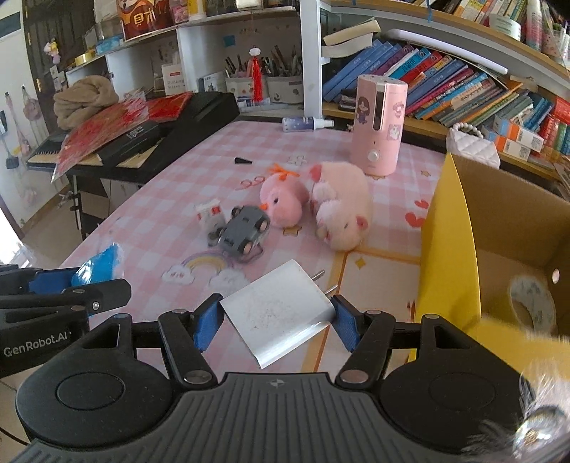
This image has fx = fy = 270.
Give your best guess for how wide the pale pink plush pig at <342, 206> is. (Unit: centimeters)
Roughly 7.1 centimeters.
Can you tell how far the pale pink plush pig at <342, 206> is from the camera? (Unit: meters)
Roughly 0.276 meters.
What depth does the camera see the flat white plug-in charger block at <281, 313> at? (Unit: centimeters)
Roughly 12.1 centimeters.
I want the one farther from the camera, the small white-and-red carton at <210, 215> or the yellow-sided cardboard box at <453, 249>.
The small white-and-red carton.
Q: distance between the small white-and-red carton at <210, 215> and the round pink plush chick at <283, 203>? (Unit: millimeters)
Roughly 87 millimeters.
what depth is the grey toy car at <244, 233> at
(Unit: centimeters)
Roughly 27.4 centimeters.
